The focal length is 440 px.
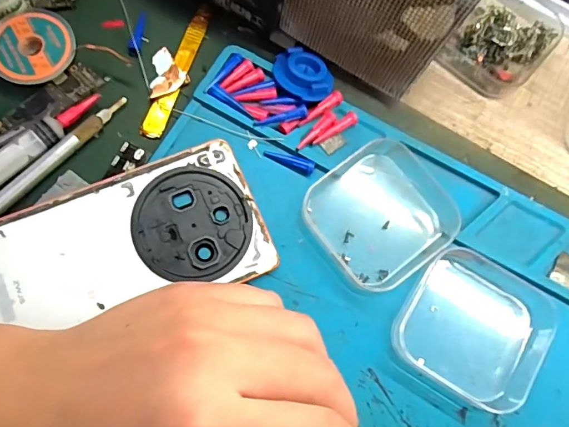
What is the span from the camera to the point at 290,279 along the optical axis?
0.220m

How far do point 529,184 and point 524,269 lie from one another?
5.1cm

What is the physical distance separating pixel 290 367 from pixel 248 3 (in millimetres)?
184

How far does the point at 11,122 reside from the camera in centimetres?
22.0

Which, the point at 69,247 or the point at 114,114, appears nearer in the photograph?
the point at 69,247

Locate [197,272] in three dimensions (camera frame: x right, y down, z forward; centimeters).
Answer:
(-4.4, 2.9, 21.2)

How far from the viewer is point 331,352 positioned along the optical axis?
0.214 m

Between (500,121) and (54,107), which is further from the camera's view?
(500,121)

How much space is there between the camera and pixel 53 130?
0.216 metres

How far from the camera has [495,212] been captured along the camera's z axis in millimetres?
244

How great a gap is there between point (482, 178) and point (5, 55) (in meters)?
0.261

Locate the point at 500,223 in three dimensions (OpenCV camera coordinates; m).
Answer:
(0.111, 0.006, 0.243)

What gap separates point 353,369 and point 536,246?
0.116 metres

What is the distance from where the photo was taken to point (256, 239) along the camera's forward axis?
0.220 meters

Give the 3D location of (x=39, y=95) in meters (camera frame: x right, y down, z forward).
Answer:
(-0.133, -0.064, 0.226)

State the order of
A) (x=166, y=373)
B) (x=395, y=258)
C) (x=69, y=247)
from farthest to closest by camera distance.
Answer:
(x=395, y=258) > (x=69, y=247) > (x=166, y=373)

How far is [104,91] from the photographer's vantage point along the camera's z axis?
0.235 meters

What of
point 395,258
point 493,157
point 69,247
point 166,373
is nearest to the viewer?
point 166,373

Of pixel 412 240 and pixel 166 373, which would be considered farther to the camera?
pixel 412 240

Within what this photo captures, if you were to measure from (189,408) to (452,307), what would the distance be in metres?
0.151

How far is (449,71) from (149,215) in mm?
193

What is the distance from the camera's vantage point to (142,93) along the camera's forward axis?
23.8cm

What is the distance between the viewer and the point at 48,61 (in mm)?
226
